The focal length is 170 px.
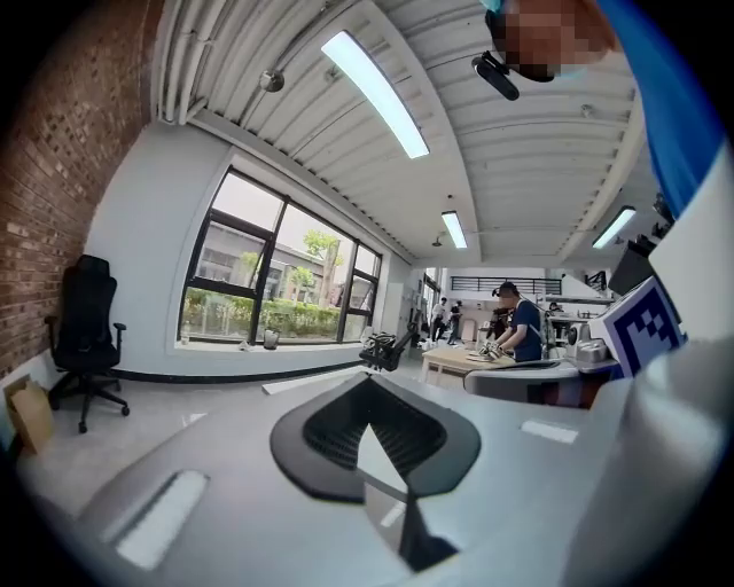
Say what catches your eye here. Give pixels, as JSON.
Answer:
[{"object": "person", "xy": [523, 322]}]

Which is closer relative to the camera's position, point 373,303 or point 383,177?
point 383,177

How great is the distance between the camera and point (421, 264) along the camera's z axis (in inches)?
186.34

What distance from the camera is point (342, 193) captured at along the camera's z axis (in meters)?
2.507

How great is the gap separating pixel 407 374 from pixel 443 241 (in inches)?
112.48

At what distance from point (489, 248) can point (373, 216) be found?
2.673 meters

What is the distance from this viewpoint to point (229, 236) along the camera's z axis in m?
1.736

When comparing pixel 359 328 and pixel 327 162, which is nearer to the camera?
pixel 327 162

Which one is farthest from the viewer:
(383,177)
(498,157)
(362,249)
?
(362,249)

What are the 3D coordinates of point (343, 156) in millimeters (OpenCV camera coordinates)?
(-238, -1601, 1764)

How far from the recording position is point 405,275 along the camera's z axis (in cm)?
464.3

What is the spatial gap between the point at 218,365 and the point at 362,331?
286.2cm

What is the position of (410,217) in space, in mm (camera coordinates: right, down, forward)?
(822, -1283, 2866)

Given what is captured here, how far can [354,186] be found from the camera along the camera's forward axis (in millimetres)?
2299

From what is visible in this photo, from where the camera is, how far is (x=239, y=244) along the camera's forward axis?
1.834 meters

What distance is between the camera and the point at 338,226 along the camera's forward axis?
119.99 inches

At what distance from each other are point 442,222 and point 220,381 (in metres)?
3.981

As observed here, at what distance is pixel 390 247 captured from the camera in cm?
383.5
